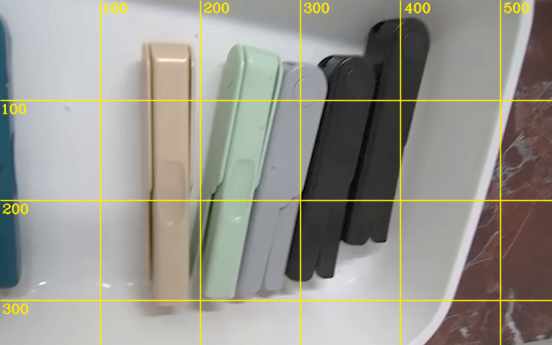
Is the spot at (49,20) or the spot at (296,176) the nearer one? spot at (49,20)
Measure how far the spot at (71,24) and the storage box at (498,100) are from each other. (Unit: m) 0.245
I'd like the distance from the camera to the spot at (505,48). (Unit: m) 0.263
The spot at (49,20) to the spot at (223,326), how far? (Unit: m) 0.196
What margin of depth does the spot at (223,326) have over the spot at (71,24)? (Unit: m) 0.048
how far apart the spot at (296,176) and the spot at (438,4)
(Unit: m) 0.137
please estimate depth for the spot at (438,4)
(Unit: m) 0.286
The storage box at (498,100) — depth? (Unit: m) 0.265
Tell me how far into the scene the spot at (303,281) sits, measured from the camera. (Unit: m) 0.289
